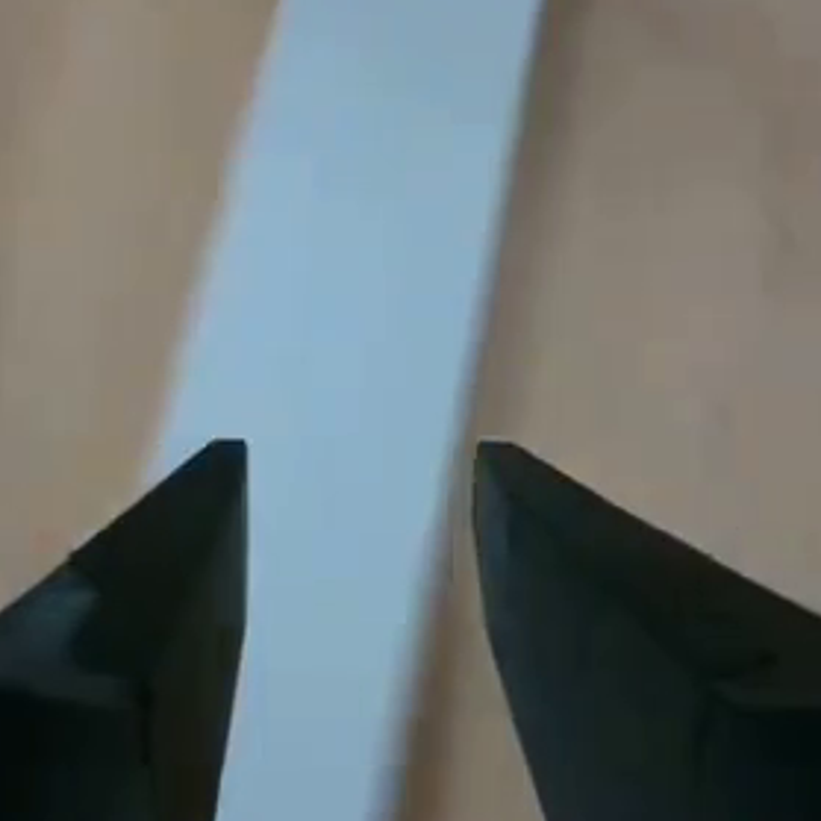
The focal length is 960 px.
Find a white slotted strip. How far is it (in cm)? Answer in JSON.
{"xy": [339, 310], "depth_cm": 20.0}
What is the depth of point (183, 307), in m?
0.203
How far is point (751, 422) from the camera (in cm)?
19.5
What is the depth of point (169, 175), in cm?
21.1
